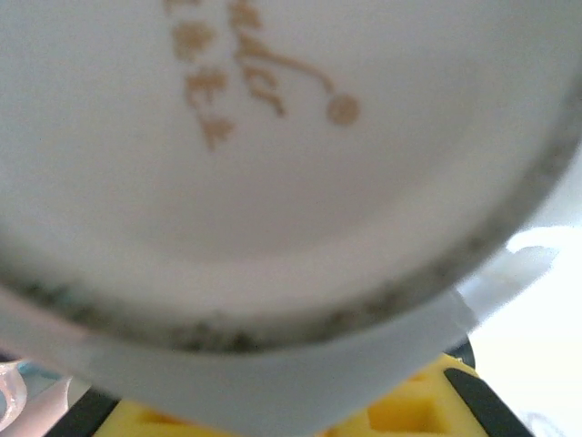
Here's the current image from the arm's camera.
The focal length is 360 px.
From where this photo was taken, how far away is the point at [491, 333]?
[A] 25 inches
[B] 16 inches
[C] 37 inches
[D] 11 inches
A

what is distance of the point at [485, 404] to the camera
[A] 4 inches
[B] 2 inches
B

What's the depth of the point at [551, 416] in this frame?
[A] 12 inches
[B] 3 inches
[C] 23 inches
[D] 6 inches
C

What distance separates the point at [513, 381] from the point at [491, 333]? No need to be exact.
3 inches.

